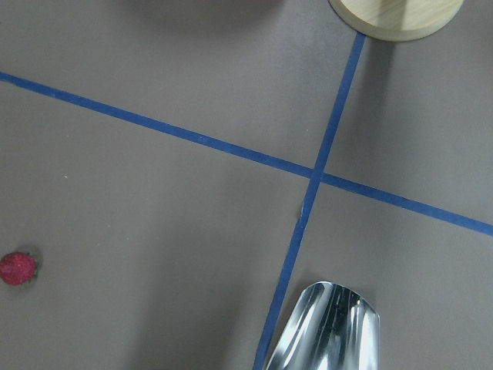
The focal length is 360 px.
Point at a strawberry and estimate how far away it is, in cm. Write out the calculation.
Pixel: (18, 265)
Endpoints: (18, 252), (18, 284)
Span in the image = 284 - 252 = 32 px
Actual span ≈ 3.0 cm
Distance from the camera = focal length * actual span / span in the image = 360 * 3.0 / 32 = 33.8 cm
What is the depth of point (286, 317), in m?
0.334
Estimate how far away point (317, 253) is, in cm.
34.2
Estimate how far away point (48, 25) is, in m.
0.387
